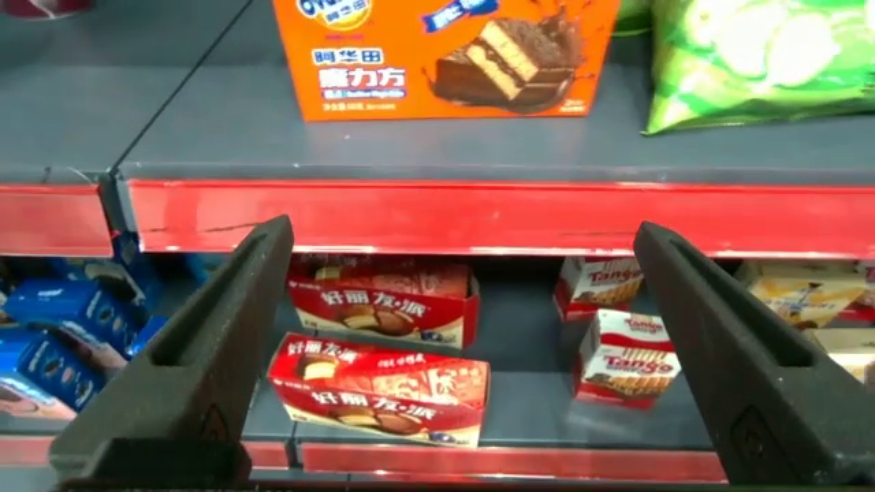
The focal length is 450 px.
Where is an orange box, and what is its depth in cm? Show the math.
Pixel: (438, 55)
Opposite edges: (287, 60), (603, 60)
Span in the image = 603 − 287 = 316 px
Real span ≈ 17.9 cm
Distance from the camera = focal length × real span ÷ span in the image = 450 × 17.9 ÷ 316 = 25.5 cm
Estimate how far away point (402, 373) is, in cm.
49.6
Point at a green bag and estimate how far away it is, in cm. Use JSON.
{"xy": [759, 55], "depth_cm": 24.6}
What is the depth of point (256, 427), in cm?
57.2
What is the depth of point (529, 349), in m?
0.643
